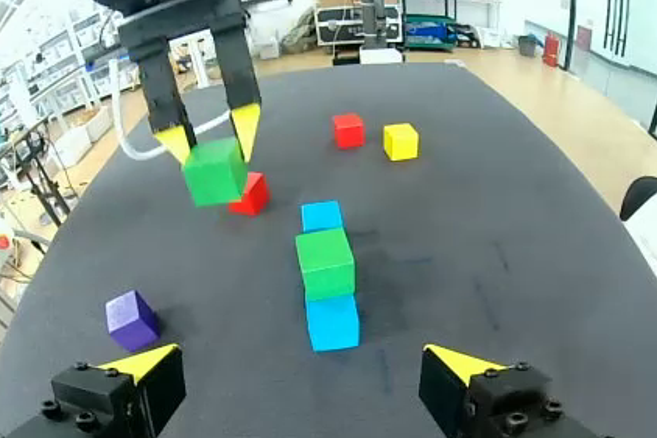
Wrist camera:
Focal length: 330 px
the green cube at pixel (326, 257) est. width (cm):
2.9
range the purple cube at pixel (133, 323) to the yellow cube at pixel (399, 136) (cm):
30.5
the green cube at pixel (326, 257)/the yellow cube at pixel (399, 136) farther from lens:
yellow cube
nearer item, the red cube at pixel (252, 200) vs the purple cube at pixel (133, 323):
purple cube
